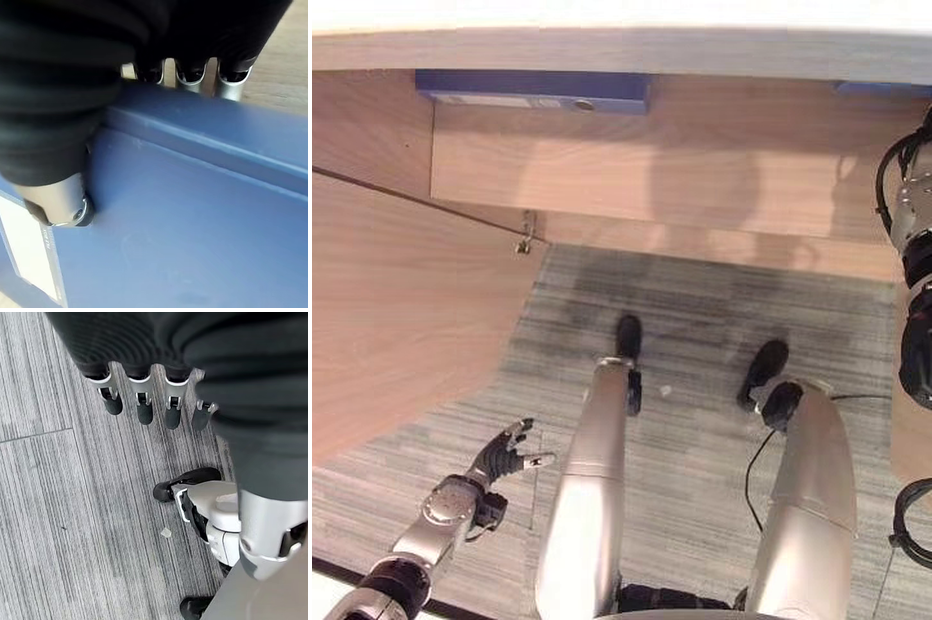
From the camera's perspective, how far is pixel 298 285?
3.12 inches

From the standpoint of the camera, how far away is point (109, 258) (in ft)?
0.373

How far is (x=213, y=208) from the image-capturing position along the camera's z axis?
0.082 meters

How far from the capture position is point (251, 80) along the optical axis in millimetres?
148

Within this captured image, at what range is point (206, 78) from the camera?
148 millimetres

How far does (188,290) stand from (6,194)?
0.125m

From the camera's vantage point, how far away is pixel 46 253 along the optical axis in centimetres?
14.0

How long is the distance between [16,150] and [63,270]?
0.380 ft

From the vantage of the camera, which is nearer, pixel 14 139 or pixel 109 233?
pixel 14 139

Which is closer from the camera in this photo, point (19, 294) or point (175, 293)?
point (175, 293)

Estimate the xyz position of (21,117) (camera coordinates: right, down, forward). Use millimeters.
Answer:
(-39, -11, 59)

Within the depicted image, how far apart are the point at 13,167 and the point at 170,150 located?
57 millimetres

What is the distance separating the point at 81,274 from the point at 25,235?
0.051 m

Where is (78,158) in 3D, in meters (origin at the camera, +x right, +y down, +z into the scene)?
(-0.031, 0.002, 0.081)

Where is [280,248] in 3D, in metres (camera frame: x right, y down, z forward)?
(0.048, 0.036, 0.079)

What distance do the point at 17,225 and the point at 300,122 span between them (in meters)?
0.175

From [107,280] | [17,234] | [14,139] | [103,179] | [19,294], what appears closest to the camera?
[14,139]

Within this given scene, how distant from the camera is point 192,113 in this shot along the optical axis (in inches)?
3.05

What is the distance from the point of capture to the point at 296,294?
0.081 m

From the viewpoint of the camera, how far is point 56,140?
67 millimetres

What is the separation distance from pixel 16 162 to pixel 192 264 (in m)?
0.086

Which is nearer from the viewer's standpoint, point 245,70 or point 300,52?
point 245,70

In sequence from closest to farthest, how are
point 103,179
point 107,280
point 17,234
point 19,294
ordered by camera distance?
point 103,179
point 107,280
point 17,234
point 19,294
